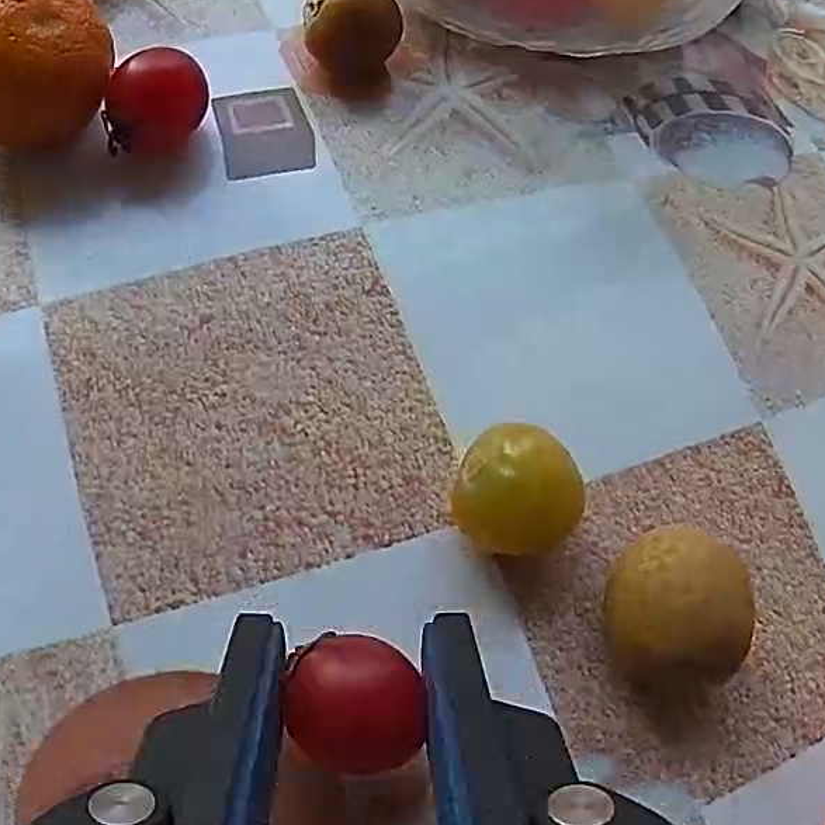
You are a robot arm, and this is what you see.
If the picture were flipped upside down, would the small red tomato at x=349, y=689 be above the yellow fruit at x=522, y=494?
Yes.
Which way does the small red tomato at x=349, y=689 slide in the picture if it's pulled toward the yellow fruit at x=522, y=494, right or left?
Right.
